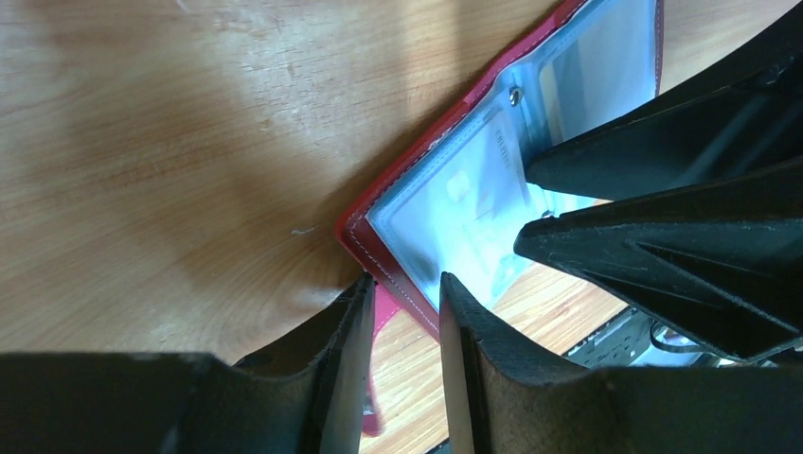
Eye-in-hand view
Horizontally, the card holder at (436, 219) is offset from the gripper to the right.
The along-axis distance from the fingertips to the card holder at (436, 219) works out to 1.3 cm.
